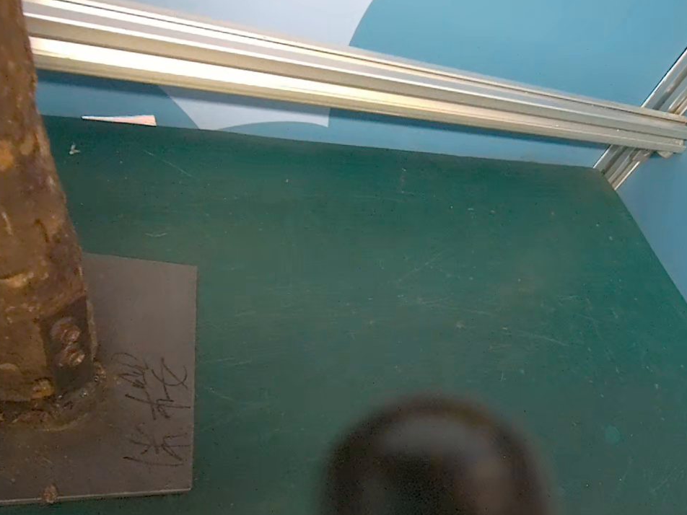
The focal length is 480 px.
Which is the more distant of the spot at pixel x=470, y=47 and the spot at pixel x=210, y=322?
A. the spot at pixel x=210, y=322
B. the spot at pixel x=470, y=47
B. the spot at pixel x=470, y=47
What depth does the camera see the spot at pixel x=446, y=415 at?
A. 32.6 centimetres
B. 13.8 centimetres
C. 49.9 centimetres
D. 21.2 centimetres
A. 32.6 centimetres
Is distance camera to the spot at pixel x=639, y=403 smaller than 90 centimetres?
A. No
B. Yes
B. Yes
From where the camera is, is the spot at pixel x=457, y=361 the more distant one compared to the spot at pixel x=115, y=495?
A. Yes
B. No
A. Yes
camera to the spot at pixel x=232, y=77 distance pls
A. 37.3 centimetres
B. 17.3 centimetres
C. 25.4 centimetres
D. 11.8 centimetres
A. 37.3 centimetres
